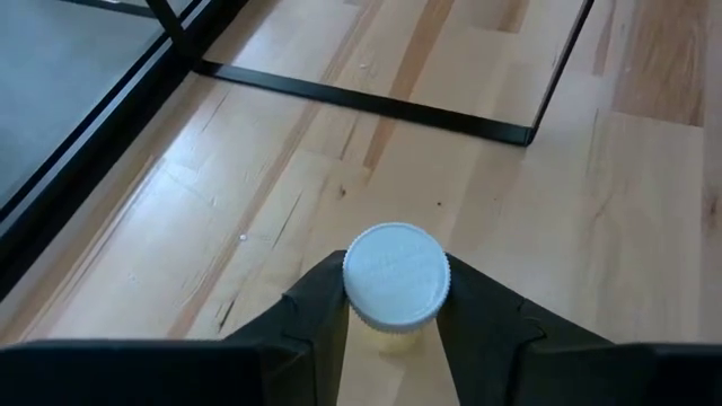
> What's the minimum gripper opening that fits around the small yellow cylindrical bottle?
26 mm
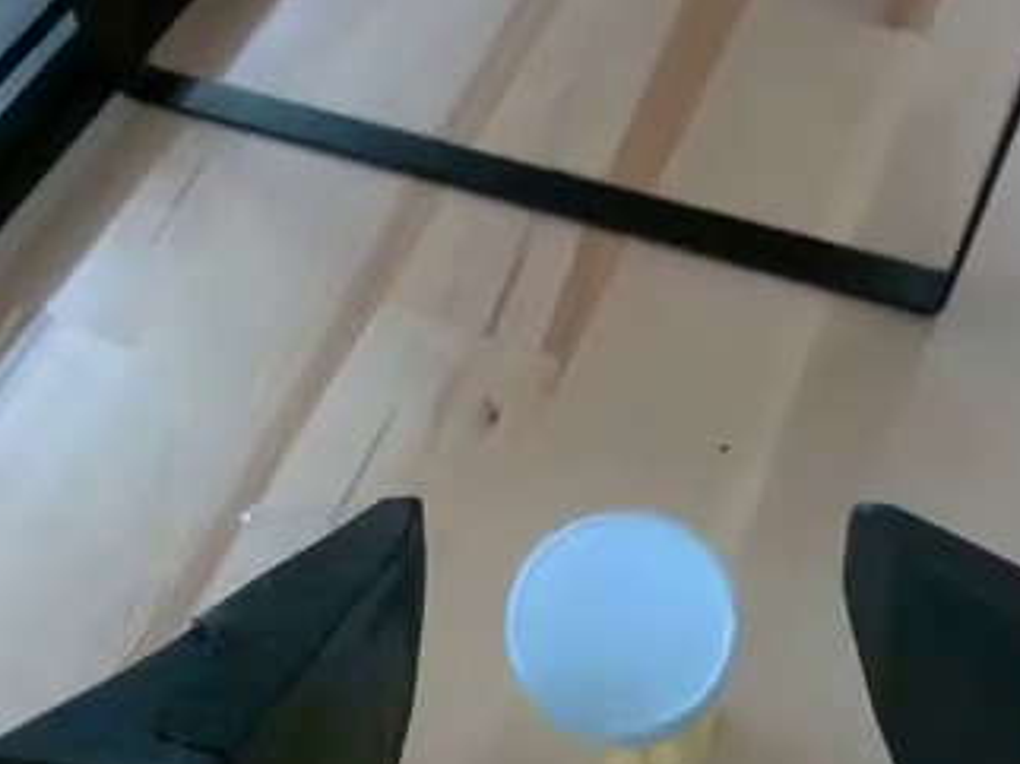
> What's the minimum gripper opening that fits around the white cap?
25 mm
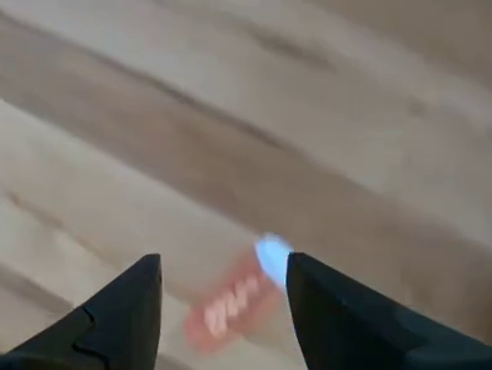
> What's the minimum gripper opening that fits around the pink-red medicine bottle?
28 mm
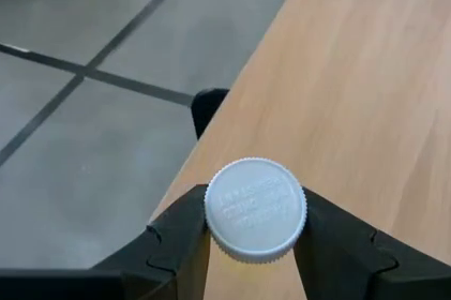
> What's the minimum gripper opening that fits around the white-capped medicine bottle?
26 mm
